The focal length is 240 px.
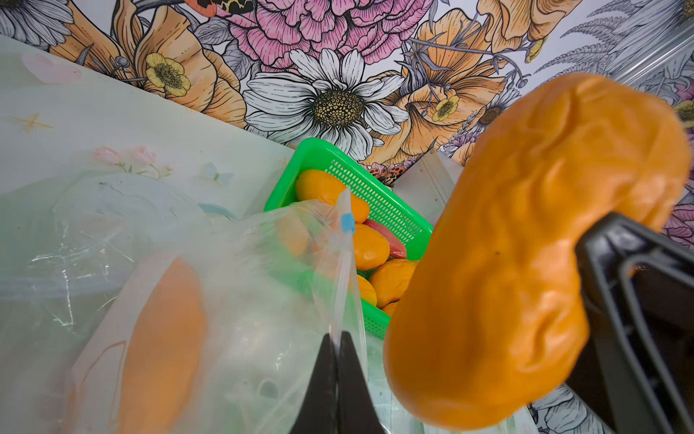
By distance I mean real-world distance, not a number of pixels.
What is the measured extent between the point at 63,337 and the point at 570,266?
341 millimetres

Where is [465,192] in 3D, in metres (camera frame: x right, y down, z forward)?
(0.048, -0.006, 0.093)

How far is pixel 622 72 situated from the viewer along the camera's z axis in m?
0.581

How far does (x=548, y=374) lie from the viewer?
75 millimetres

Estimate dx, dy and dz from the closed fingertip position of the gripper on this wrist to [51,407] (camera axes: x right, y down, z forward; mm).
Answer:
(-219, 90, 89)

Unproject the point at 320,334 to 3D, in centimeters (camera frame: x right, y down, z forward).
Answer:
(-2.1, 12.3, 25.6)

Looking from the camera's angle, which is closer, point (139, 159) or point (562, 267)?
point (562, 267)

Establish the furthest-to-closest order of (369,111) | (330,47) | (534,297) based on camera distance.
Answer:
(369,111), (330,47), (534,297)

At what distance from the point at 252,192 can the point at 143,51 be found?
0.770 feet

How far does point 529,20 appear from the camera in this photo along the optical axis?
44.0 centimetres

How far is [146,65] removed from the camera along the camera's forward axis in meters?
0.361

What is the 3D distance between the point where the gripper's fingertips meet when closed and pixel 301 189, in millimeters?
350

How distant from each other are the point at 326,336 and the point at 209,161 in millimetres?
379

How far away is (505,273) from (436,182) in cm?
59.5

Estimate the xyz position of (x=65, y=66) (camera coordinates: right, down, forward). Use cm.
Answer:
(-37.0, -18.1, 32.7)

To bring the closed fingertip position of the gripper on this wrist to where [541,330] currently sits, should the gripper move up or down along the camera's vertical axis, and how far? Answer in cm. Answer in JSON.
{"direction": "up", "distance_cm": 1.7}

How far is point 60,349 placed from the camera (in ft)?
0.659

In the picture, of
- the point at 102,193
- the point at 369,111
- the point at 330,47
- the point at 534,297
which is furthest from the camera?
the point at 369,111

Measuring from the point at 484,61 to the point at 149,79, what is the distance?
0.598 metres

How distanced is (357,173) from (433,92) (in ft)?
0.782

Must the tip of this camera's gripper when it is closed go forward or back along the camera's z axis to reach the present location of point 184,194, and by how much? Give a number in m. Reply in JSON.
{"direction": "forward", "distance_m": 0.242}

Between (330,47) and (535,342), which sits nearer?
(535,342)

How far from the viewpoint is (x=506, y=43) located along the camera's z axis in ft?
1.527

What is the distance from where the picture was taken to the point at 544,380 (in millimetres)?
75

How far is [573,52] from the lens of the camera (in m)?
0.516

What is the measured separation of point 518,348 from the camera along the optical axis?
7.2 centimetres

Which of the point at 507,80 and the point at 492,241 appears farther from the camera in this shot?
the point at 507,80
